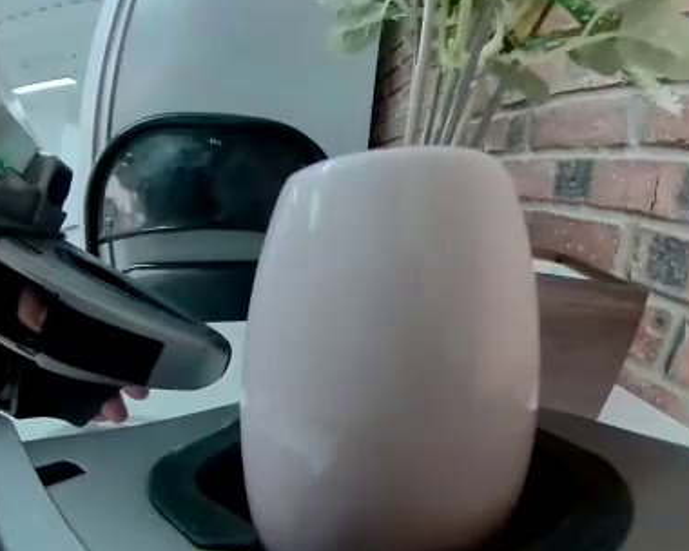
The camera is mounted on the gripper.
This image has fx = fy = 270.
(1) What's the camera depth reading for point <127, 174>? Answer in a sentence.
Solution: Relative to the camera, point <127, 174> sits at a depth of 36.3cm.
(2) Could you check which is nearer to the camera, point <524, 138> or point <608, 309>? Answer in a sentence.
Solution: Comparing how far point <524, 138> and point <608, 309> are from the camera, the nearer is point <608, 309>.
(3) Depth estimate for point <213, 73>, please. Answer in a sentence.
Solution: From where the picture was taken, point <213, 73> is about 38.5cm away.
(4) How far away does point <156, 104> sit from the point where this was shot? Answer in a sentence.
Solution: Along the camera's viewing axis, point <156, 104> is 37.4cm out.
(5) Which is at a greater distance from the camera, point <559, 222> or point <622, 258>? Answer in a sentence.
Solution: Of point <559, 222> and point <622, 258>, the one sitting further away is point <559, 222>.
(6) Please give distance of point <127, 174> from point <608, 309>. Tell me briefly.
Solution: Straight-line distance, point <127, 174> to point <608, 309>: 57.4cm.
